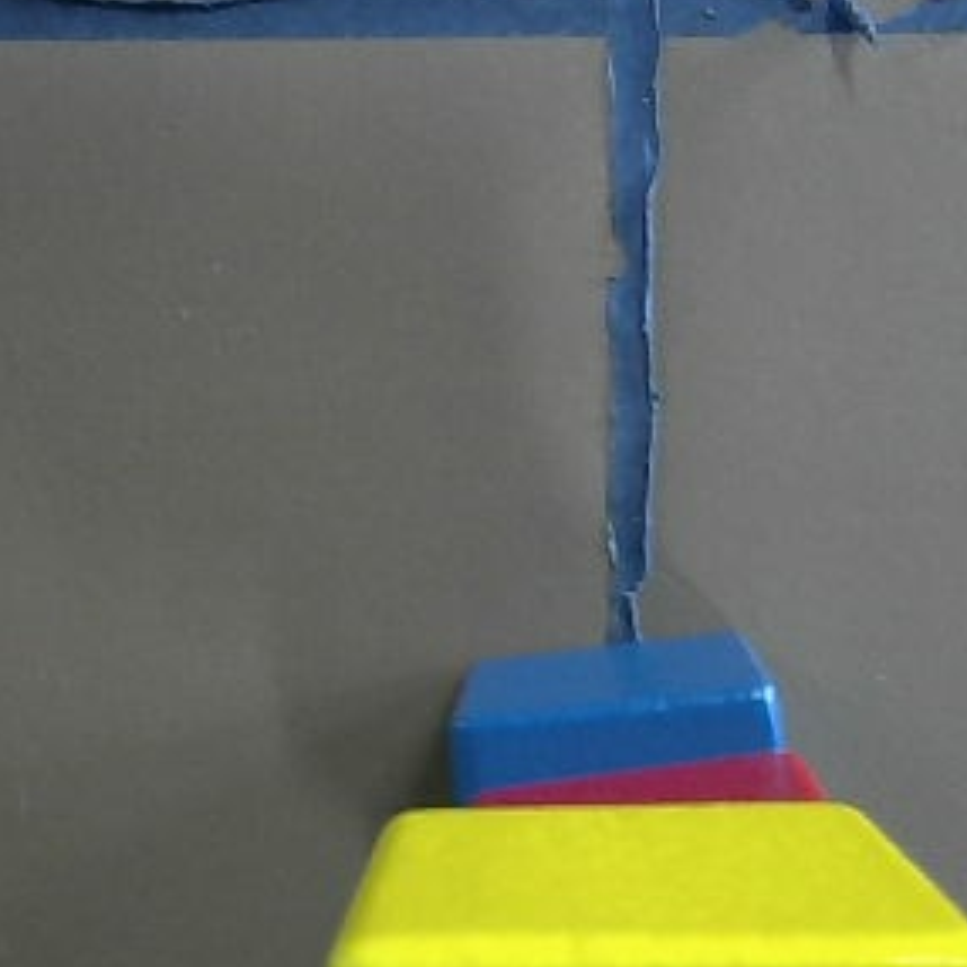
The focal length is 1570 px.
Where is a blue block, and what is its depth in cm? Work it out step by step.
Position in the image: (596, 711)
Opposite edges: (452, 736), (772, 681)
Apparent size = √((772 − 452)² + (736 − 681)²) = 325 px
True size ≈ 4.9 cm
Depth = focal length × true size ÷ apparent size = 1570 × 4.9 ÷ 325 = 23.7 cm
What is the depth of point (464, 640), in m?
0.29
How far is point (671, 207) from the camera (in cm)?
28.3
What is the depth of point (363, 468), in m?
0.28
